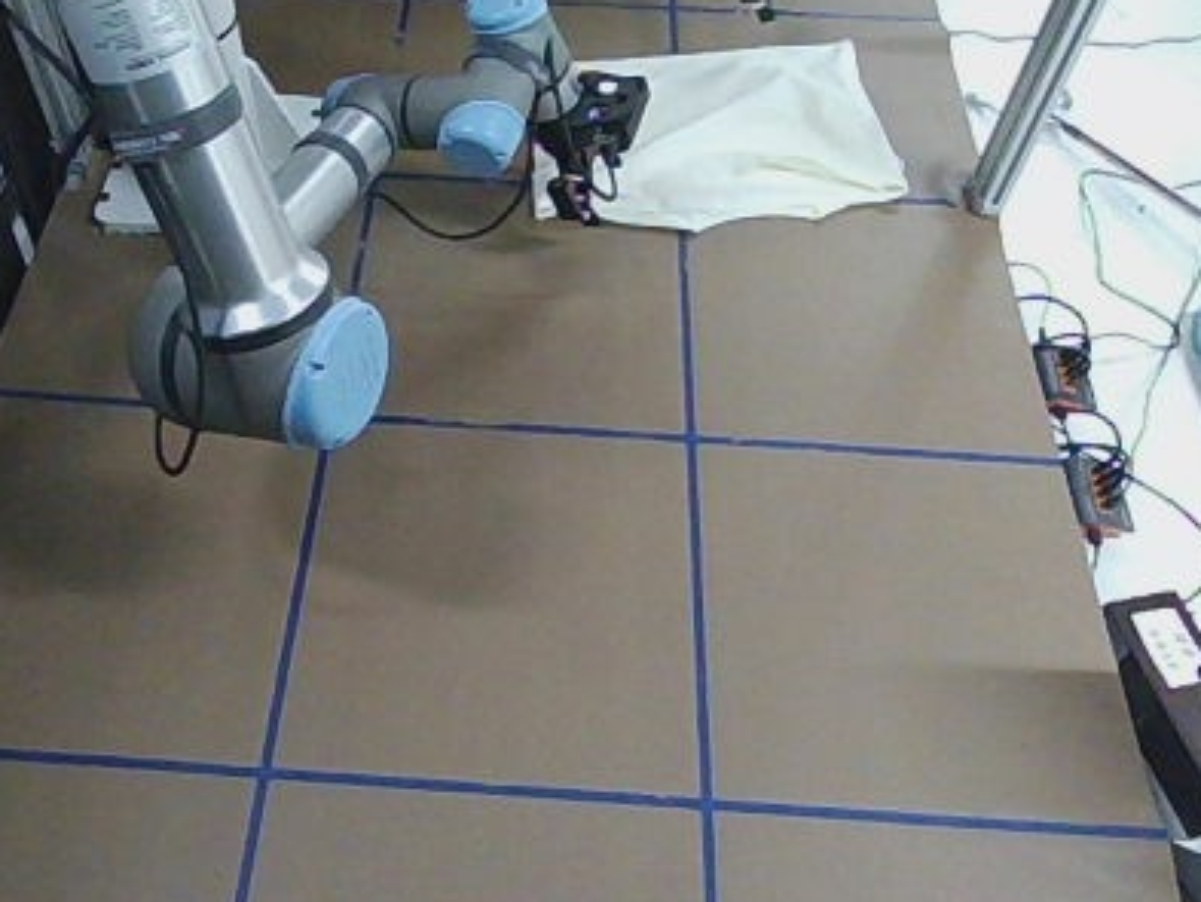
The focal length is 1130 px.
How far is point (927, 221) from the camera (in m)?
1.437
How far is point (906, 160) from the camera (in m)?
1.491
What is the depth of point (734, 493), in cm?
119.3
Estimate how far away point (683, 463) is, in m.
1.218
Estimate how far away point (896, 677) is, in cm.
108.0
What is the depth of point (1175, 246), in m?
1.557
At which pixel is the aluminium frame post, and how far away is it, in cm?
(1080, 4), 118.9 cm
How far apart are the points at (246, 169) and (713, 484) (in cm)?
64.4
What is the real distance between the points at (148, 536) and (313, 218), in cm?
37.5
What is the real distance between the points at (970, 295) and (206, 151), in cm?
99.3
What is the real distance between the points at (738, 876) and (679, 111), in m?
1.005
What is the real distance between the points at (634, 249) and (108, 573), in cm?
73.2
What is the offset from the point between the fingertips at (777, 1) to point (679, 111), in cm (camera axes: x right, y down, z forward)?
-13.4, 15.1, -0.4
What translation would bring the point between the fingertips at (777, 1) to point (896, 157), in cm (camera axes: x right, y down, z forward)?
14.1, 22.8, -5.9
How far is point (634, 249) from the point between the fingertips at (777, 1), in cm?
44.0
